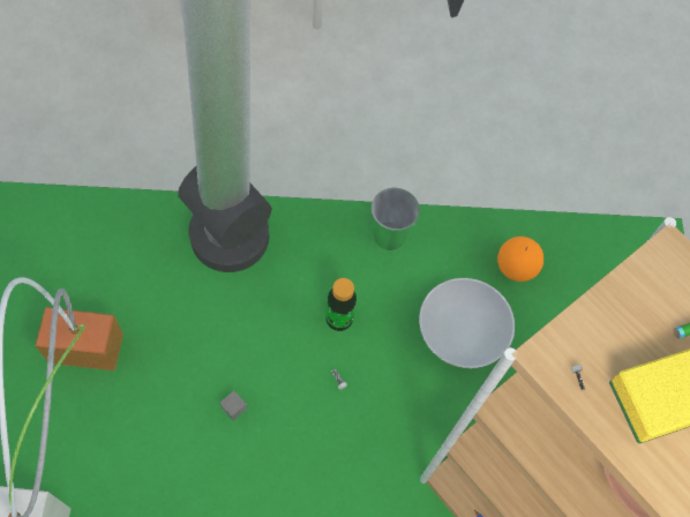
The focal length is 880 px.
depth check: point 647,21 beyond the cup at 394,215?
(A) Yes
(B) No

(A) Yes

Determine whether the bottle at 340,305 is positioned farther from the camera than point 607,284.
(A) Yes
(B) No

(A) Yes

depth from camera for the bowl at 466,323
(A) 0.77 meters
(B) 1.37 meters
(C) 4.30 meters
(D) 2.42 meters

(B) 1.37 meters

